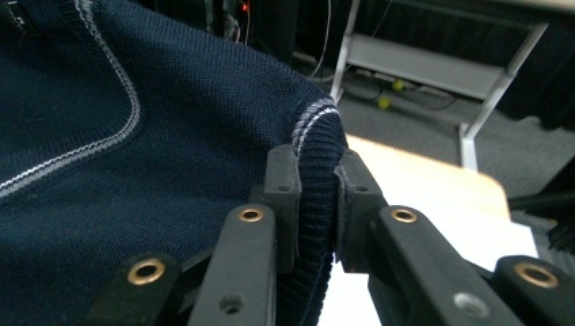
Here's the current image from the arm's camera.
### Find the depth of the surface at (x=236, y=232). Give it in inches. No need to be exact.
Around 3 in

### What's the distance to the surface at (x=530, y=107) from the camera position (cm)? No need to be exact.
Around 163 cm

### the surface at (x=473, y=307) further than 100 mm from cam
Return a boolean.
False

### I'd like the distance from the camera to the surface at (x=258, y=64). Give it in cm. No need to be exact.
Around 15 cm

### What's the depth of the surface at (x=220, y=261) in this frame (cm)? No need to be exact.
Around 6 cm

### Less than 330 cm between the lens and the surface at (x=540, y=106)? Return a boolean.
True

